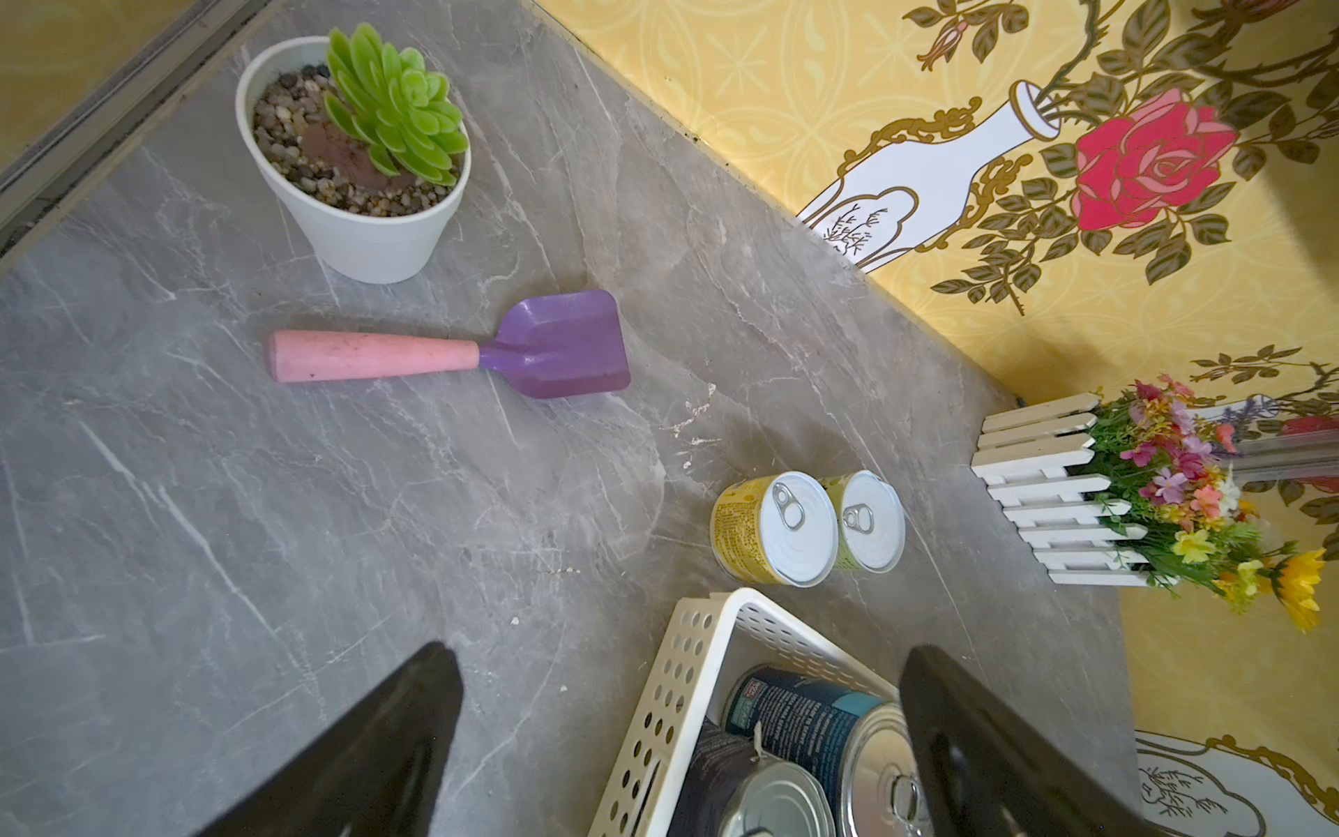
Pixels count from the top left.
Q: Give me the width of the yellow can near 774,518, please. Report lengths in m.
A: 0.095 m, roughly.
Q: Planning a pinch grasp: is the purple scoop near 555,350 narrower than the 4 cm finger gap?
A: no
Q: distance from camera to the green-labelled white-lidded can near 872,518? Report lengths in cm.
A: Depth: 37.5 cm.
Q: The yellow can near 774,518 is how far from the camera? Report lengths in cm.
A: Roughly 32.6 cm from the viewpoint.
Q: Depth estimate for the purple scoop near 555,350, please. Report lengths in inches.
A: Somewhere near 12.8 in.
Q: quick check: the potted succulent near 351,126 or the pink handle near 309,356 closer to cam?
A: Closer: the potted succulent
